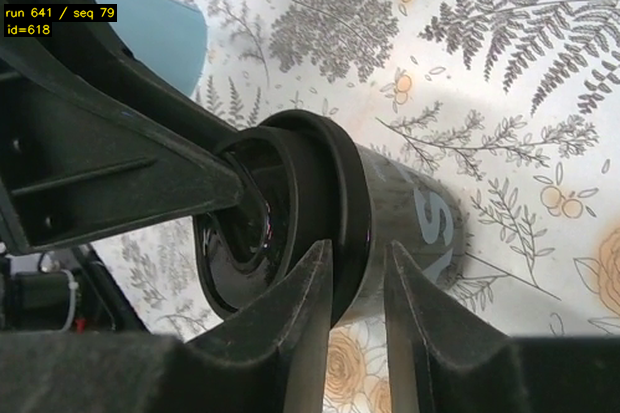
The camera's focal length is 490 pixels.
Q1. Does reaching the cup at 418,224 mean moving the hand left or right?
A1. right

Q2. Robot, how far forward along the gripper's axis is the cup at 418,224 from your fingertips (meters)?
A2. 0.03

